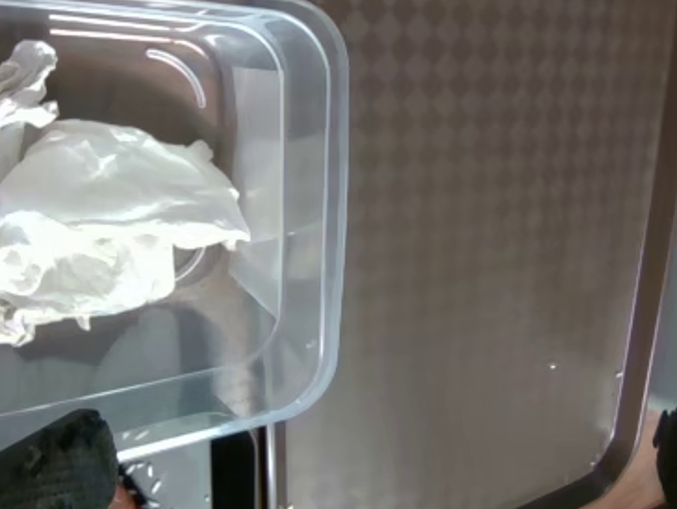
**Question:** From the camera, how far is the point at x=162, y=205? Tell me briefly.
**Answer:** I'd say 20.8 centimeters.

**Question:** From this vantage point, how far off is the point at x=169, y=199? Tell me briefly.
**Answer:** Roughly 21.1 centimeters from the viewpoint.

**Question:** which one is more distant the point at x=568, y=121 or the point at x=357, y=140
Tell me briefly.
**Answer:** The point at x=568, y=121, it's more distant.

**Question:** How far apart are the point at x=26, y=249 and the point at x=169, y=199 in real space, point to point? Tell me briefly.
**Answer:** My estimate is 4.6 centimeters.

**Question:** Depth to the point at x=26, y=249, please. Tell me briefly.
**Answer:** It's roughly 18.5 centimeters from the lens.

